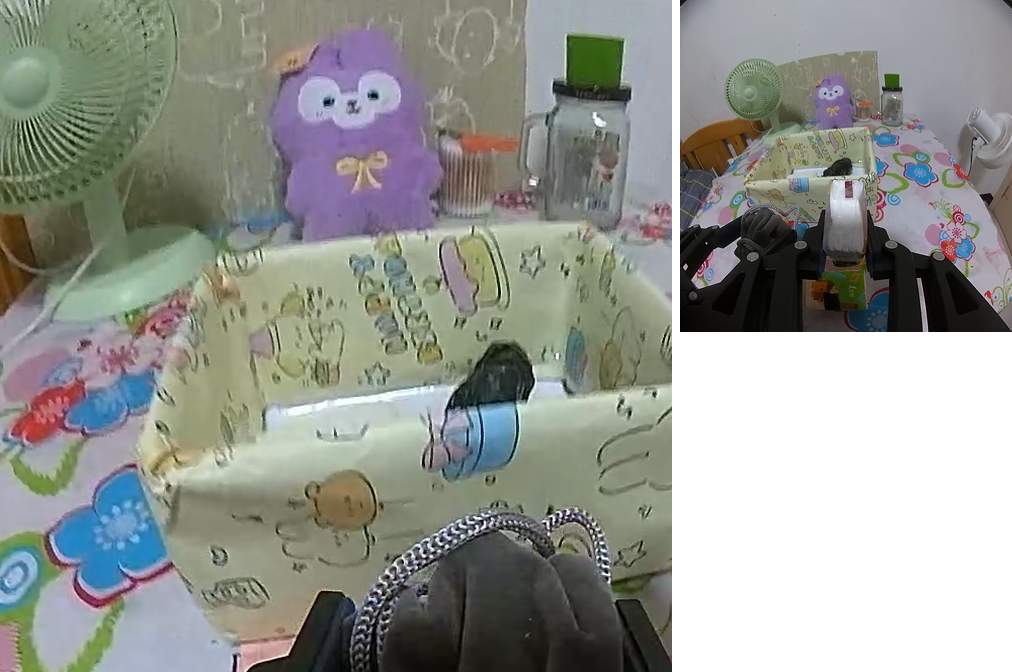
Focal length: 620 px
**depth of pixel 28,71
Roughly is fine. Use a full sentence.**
The distance from the camera to pixel 28,71 is 37 cm.

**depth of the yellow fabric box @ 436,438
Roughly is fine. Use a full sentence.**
The distance from the camera to the yellow fabric box @ 436,438 is 17 cm.

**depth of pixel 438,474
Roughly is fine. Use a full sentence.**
The distance from the camera to pixel 438,474 is 17 cm.

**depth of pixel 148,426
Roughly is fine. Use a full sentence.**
The distance from the camera to pixel 148,426 is 19 cm.

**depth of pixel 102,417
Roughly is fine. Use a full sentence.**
The distance from the camera to pixel 102,417 is 38 cm.

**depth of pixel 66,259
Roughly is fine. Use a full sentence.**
The distance from the camera to pixel 66,259 is 68 cm.

